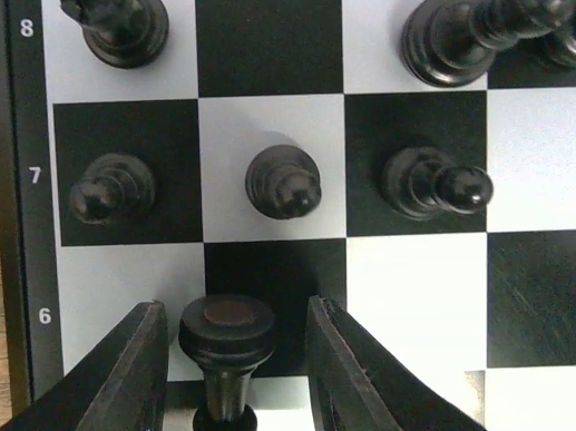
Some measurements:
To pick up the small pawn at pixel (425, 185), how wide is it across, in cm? Maybe 1.3 centimeters.
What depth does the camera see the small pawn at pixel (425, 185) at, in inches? I'd say 3.3 inches.
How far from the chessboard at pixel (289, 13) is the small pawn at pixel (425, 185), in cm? Approximately 4.5 centimeters.
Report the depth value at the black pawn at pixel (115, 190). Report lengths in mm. Depth: 76 millimeters.
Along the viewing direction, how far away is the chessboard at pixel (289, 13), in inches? Roughly 3.7 inches from the viewpoint.
